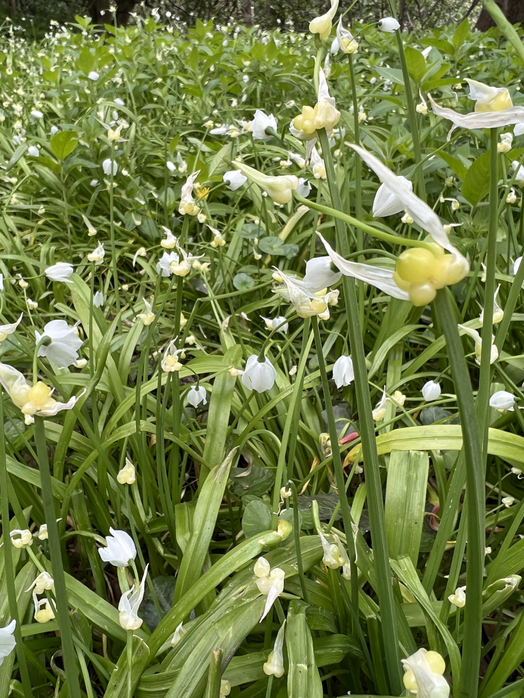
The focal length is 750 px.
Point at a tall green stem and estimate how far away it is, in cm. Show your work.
Location: (368, 442)
Edges: (322, 128), (398, 694)
Size in pixels = √((398 - 322)² + (694 - 128)²) = 571 px
Real size ≈ 17.8 cm
Distance from the camera = focal length × real size / size in pixels = 750 × 17.8 / 571 = 23.4 cm
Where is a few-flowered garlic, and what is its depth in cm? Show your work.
Location: (275, 656)
Edges: (272, 675), (284, 620)
Size in pixels = √((284 - 272)² + (675 - 620)²) = 56 px
Real size ≈ 1.9 cm
Distance from the camera = focal length × real size / size in pixels = 750 × 1.9 / 56 = 25.4 cm
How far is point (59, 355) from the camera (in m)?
0.319
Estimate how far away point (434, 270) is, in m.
0.160
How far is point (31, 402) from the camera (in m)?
0.199
